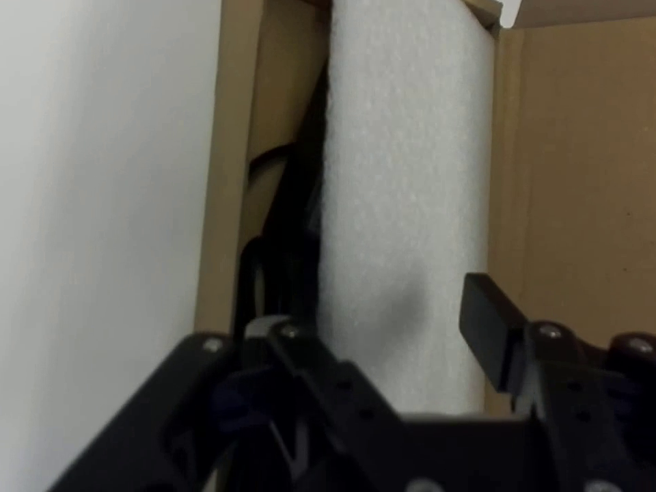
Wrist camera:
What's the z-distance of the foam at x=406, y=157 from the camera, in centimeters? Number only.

19.0

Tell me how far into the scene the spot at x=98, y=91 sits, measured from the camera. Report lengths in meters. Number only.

0.189

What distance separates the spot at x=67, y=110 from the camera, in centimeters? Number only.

18.4

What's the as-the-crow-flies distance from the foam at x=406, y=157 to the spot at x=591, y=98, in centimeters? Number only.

10.5

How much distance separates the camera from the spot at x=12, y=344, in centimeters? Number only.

17.4

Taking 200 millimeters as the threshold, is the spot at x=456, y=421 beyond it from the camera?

No

